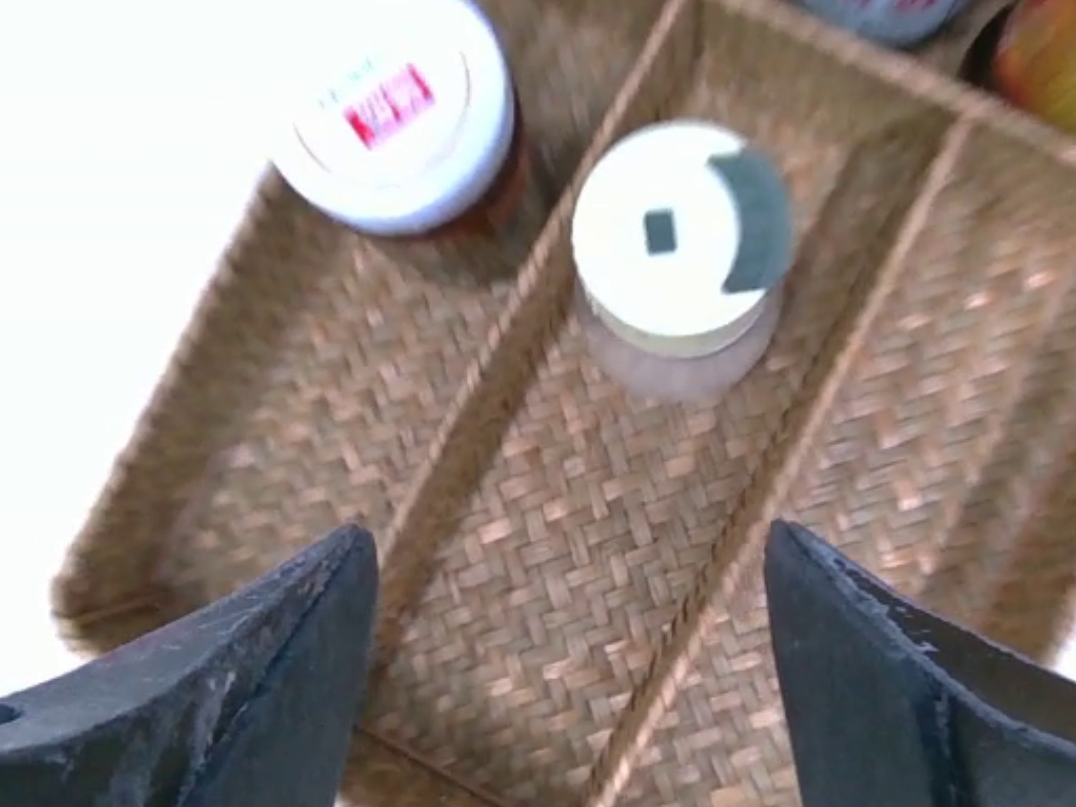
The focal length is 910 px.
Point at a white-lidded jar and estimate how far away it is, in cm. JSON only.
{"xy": [683, 209], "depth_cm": 19.9}
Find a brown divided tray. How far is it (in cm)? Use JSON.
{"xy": [392, 399], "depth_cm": 31.3}
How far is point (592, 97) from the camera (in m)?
0.313
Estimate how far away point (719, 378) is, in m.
0.270
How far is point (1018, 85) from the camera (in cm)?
24.9
